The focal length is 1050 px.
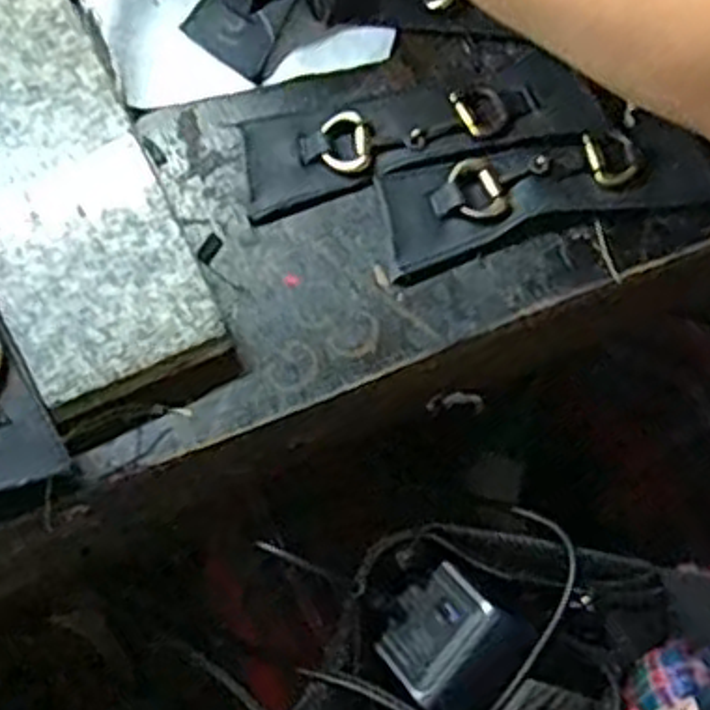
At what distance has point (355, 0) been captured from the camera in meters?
0.420

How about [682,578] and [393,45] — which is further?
[682,578]

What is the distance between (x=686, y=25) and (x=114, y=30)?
0.712 ft

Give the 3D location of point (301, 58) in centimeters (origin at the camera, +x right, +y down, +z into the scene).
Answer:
(-2.2, -12.0, 41.6)

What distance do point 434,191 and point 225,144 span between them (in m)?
0.083

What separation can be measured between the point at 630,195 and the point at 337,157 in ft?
0.365

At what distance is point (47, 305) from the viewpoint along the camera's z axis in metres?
0.359

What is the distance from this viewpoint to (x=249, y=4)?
1.330ft

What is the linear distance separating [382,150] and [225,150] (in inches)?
2.38

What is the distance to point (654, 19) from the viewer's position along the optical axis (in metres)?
0.292

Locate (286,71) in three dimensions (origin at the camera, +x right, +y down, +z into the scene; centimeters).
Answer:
(-2.7, -11.4, 41.3)

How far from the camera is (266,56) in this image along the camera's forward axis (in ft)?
1.333

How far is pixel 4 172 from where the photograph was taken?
374mm

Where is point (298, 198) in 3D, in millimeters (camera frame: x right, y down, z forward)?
(-21, -59, 391)

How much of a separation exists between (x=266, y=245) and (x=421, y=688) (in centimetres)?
17.5

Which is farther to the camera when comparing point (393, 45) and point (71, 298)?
point (393, 45)

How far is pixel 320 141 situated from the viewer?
1.299 feet

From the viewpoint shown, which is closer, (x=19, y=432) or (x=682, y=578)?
(x=19, y=432)

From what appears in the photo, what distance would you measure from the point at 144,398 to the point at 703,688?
0.232 metres

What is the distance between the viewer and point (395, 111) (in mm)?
402

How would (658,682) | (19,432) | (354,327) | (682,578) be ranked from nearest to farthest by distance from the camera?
(19,432)
(354,327)
(658,682)
(682,578)

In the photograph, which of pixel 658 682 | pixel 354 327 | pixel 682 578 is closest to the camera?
pixel 354 327

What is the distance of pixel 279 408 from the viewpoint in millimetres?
369
